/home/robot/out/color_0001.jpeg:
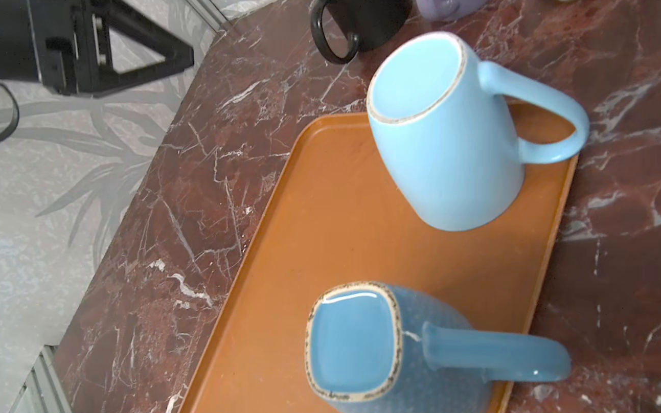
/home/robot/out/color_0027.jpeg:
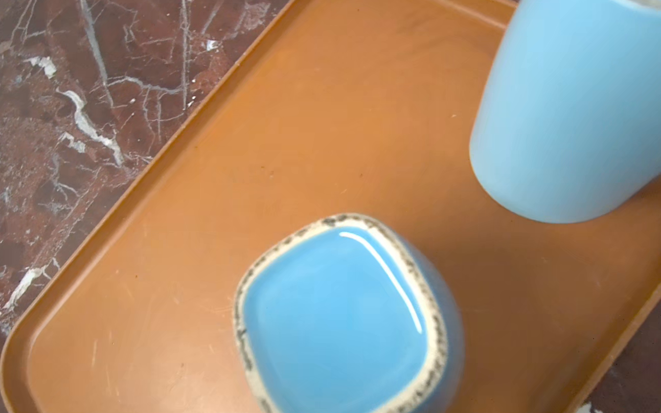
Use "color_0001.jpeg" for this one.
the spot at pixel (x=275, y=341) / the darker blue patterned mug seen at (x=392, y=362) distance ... 197 millimeters
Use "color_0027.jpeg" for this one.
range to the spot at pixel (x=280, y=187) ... 225 millimeters
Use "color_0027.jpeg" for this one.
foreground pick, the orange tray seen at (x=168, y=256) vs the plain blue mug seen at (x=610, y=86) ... the plain blue mug
